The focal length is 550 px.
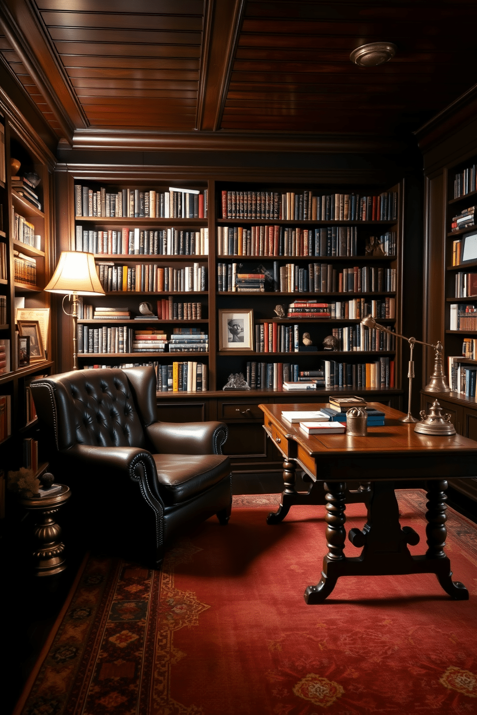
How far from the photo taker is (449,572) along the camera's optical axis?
97.3 inches

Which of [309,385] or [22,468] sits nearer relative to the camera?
[22,468]

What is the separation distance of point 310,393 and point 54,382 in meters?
2.19

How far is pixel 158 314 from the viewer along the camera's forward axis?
178 inches

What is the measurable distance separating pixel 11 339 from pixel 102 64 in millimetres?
1666

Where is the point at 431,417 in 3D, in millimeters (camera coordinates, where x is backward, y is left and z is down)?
(-2533, -890, 276)

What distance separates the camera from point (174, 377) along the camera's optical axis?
446 cm

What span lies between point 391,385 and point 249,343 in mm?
1256

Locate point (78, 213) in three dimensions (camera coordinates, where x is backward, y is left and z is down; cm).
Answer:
(-436, 127, -114)

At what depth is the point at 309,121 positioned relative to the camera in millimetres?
4074

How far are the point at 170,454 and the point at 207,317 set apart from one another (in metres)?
1.53

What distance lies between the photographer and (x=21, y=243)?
11.5ft

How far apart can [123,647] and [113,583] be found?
56 cm

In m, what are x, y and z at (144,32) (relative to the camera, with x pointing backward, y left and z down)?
(-2.79, 0.48, -1.65)

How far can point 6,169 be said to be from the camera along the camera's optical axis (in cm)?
318

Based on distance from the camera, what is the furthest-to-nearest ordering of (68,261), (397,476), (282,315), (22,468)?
(282,315), (68,261), (22,468), (397,476)

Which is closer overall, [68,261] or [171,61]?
[171,61]

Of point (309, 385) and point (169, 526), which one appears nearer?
point (169, 526)

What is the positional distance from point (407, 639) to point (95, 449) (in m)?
1.68

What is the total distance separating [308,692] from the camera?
178 centimetres

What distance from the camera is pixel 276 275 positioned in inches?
182

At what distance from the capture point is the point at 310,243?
179 inches

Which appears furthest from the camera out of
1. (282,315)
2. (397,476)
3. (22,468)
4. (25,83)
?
(282,315)
